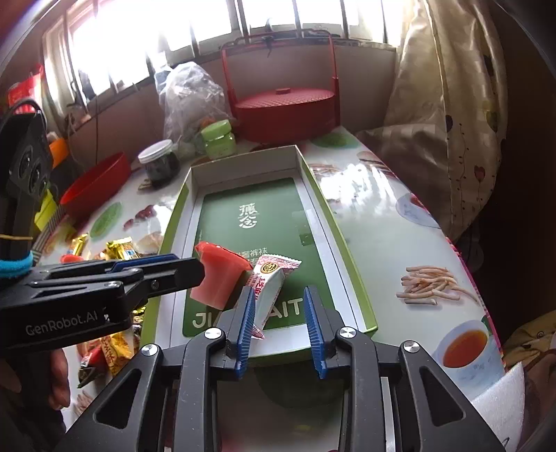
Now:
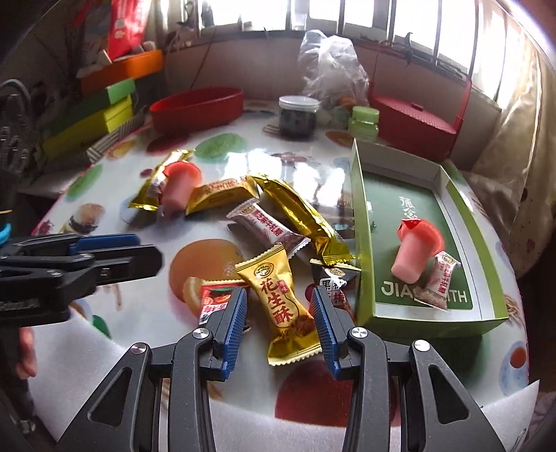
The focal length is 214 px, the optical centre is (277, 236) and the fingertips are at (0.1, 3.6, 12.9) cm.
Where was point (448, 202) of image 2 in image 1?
[307, 184]
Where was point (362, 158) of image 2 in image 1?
[201, 182]
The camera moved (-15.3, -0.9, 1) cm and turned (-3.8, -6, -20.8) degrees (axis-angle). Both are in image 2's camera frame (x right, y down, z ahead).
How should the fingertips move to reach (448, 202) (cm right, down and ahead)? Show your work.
Same point in image 1: (307, 184)
Lens distortion: too large to triangulate
Depth by eye ≈ 22.1 cm
Right of the camera ≈ 23.4 cm
Down from the camera ≈ -4.7 cm
Offset = (right, down, depth) - fingertips = (23.4, -4.7, 22.1) - (0.1, 3.6, 12.9) = (23.3, -8.3, 9.2) cm
Between the fingers? no
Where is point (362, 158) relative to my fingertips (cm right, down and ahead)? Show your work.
Same point in image 1: (201, 182)
Lens distortion: too large to triangulate
Depth by eye ≈ 27.4 cm
Right of the camera ≈ 12.2 cm
Down from the camera ≈ -11.2 cm
Offset = (right, down, depth) - fingertips = (12.2, -11.2, 27.4) - (0.1, 3.6, 12.9) = (12.1, -14.8, 14.5) cm
Between the fingers? no
